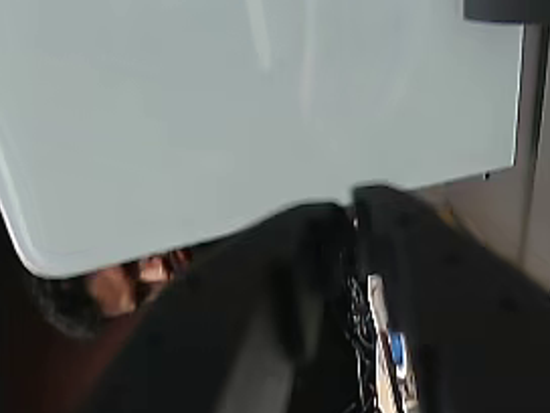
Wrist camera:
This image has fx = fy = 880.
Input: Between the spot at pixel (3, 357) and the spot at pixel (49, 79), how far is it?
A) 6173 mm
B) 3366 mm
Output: B)
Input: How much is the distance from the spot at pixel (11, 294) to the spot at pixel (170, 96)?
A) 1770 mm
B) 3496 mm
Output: B)
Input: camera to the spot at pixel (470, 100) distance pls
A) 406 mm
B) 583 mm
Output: B)
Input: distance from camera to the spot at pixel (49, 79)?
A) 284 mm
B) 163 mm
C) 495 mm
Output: C)
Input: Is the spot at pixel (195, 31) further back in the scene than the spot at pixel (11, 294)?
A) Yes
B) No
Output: B)
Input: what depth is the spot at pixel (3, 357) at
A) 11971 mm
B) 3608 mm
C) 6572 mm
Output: B)
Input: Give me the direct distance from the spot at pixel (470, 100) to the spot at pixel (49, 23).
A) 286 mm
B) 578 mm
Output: A)
